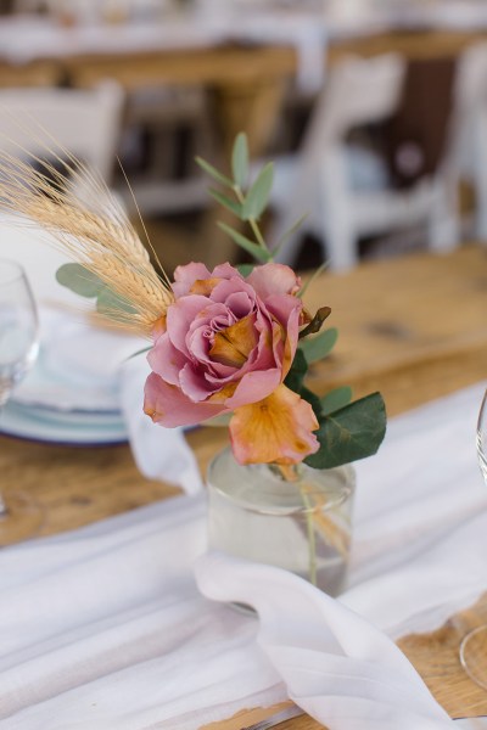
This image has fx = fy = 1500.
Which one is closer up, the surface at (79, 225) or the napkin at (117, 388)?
The closer one is the surface at (79, 225).
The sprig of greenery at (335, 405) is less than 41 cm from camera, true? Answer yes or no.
No
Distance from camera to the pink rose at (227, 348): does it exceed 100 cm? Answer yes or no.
No
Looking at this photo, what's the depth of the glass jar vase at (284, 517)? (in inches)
About 31 in from the camera.
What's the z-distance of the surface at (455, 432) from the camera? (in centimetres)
About 97 cm from the camera.
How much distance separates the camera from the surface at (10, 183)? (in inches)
That's 28 in.
